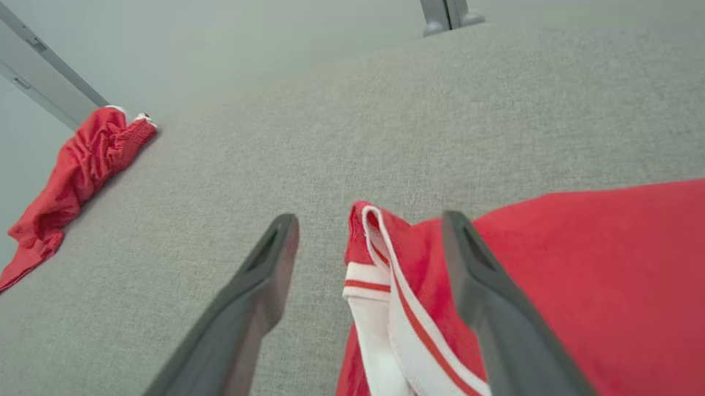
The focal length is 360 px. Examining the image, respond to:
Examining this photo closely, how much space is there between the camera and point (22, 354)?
344 mm

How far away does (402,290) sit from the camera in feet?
0.497

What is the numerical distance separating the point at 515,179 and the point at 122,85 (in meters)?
1.137

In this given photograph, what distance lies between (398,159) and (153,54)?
0.884m

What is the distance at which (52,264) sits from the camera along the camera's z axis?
41.4 centimetres

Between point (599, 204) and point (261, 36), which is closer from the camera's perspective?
point (599, 204)

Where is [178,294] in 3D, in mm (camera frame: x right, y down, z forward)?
(-138, 77, 286)

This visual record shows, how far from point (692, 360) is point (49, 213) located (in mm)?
581

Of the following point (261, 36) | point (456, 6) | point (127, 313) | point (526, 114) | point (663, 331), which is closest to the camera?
point (663, 331)

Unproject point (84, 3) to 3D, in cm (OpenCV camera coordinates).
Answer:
(-62.2, -45.3, 81.3)

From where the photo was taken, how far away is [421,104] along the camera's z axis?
0.300 m

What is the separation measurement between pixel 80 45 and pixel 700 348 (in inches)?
49.13

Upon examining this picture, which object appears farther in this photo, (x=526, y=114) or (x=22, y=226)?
(x=22, y=226)

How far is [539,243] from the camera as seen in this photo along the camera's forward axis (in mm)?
163

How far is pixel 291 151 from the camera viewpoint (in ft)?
1.094

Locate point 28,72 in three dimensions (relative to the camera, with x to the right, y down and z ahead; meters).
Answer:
(-0.900, -0.349, 0.970)

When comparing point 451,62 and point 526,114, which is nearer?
point 526,114

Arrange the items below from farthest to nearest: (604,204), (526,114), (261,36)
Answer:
(261,36), (526,114), (604,204)

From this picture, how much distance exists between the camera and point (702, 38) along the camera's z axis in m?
0.231

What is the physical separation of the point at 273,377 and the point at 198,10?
31.24 inches

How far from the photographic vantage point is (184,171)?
0.398 meters

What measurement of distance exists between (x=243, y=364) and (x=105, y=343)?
0.302 meters

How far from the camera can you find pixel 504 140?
24.1cm
